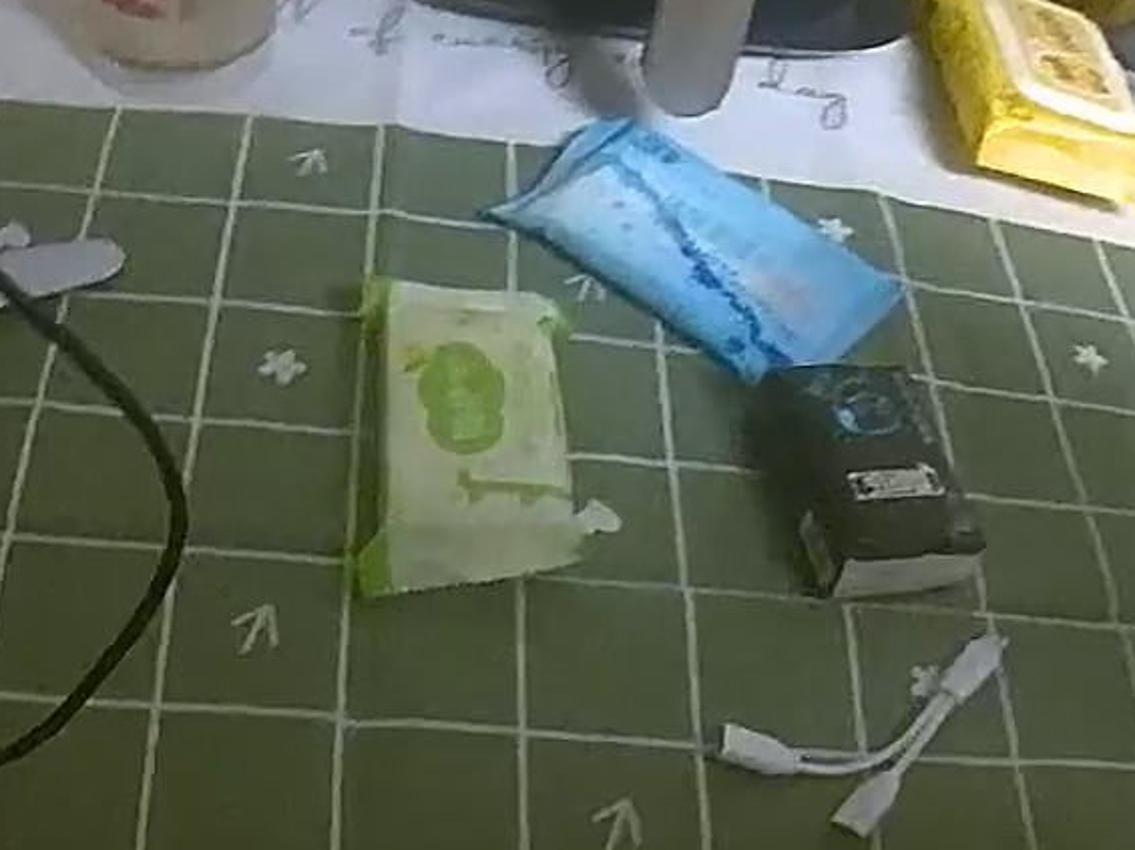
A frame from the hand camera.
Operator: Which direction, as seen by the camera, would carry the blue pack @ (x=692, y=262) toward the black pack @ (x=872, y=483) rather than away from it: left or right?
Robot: Right.
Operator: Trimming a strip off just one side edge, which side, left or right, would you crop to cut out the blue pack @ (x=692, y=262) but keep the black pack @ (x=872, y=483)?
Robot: Left.
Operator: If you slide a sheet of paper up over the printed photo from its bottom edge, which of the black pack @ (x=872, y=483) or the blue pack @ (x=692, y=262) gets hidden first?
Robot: The black pack.
